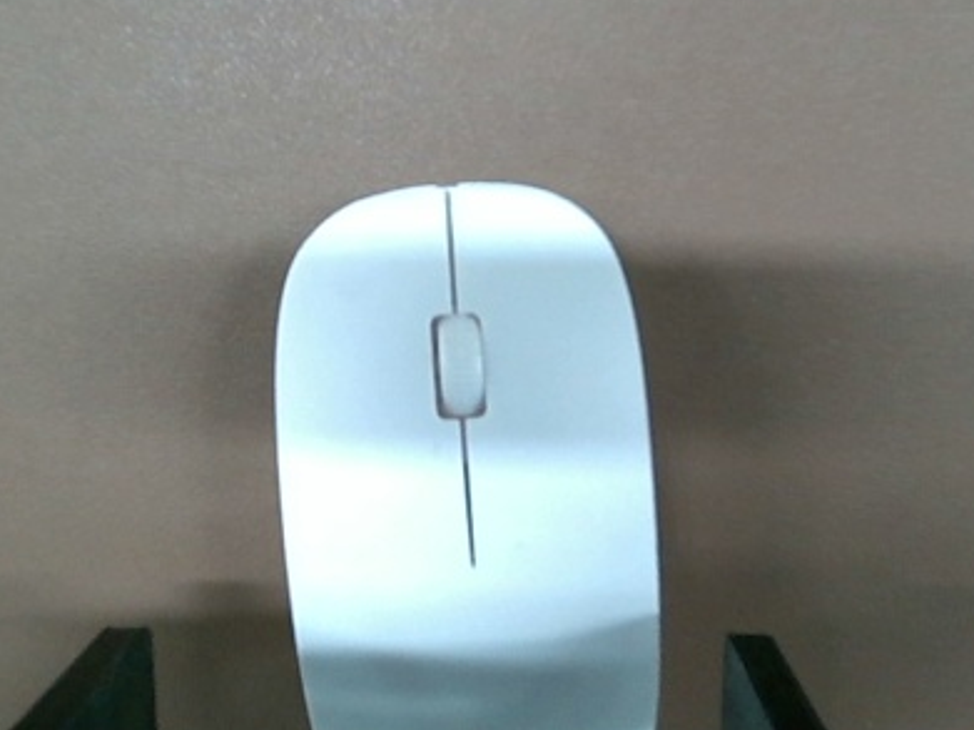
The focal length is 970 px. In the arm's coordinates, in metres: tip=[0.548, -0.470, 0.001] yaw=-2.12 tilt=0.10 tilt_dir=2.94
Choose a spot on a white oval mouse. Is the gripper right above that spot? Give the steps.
White oval mouse: pixel (469, 556)
Where the gripper would land: (440, 655)
Offset right in the image ≈ 0.005 m
Offset up in the image ≈ 0.021 m
Image right, in the arm's axes = (cos(yaw), sin(yaw)) = (cos(-2.12), sin(-2.12)) = (-0.522, -0.853)
Image up, in the arm's axes = (-sin(yaw), cos(yaw)) = (0.853, -0.522)
Move = offset right × image right + offset up × image up = 0.005 × (-0.522, -0.853) + 0.021 × (0.853, -0.522) = (0.015, -0.015) m
Target = tip + move = (0.548, -0.470) + (0.015, -0.015) = (0.563, -0.485) m
Length of the move = √(0.015² + (-0.015)²) = 0.021 m
Lined up (within 0.02 m)? 0.021 ≥ 0.02, so no
